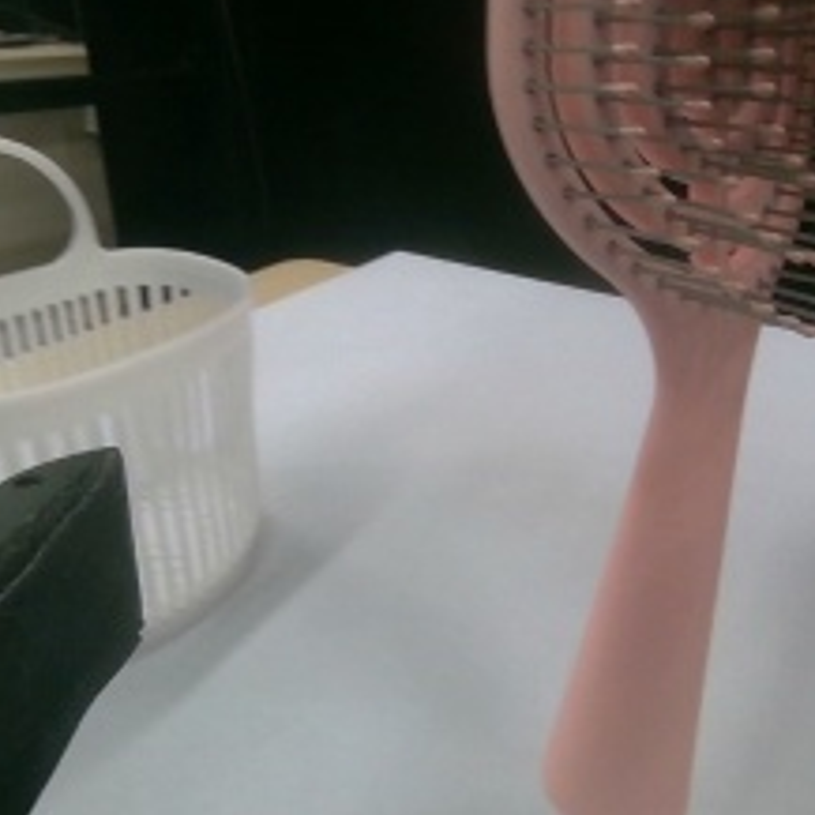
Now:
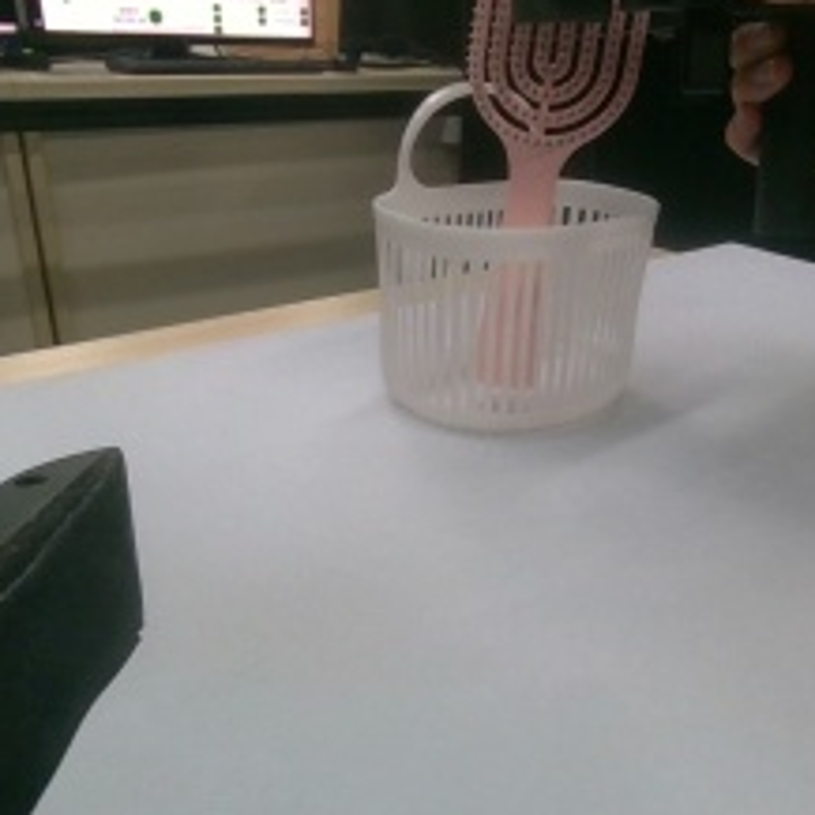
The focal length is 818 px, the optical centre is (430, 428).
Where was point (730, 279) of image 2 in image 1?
[394, 307]
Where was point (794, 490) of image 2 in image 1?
[480, 663]
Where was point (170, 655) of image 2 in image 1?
out of view
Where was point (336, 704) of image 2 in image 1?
out of view
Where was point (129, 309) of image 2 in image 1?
out of view
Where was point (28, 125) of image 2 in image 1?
out of view
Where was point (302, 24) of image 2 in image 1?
out of view
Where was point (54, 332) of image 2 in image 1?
out of view
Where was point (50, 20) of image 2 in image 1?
out of view
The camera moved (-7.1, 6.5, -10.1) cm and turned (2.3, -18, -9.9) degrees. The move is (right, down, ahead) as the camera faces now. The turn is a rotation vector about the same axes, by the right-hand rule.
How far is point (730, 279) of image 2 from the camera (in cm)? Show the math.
Match in image 1: (394, 307)
Lens distortion: small
With the camera's turn undone = (394, 307) rotated by (-2.3, 18, 9.9) degrees = (674, 355)
Parallax in y = 355 - 279 = 76 px
Pixels from centre = 355 - 428 = -73 px
Depth = (focal length × move down - pixels from centre × move ahead) / parallax = (818 × 6.5 - (-73) × (-10.1)) / 76 = (5317 - 737.3) / 76 = 4579.7 / 76 = 60.3 cm
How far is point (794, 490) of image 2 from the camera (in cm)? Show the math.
Match in image 1: (480, 663)
Lens distortion: small
With the camera's turn undone = (480, 663) rotated by (-2.3, 18, 9.9) degrees = (704, 744)
Parallax in y = 744 - 490 = 254 px
Pixels from centre = 744 - 428 = 316 px
Depth = (focal length × move down - pixels from centre × move ahead) / parallax = (818 × 6.5 - 316 × (-10.1)) / 254 = (5317 - (-3191.6)) / 254 = 8508.6 / 254 = 33.5 cm
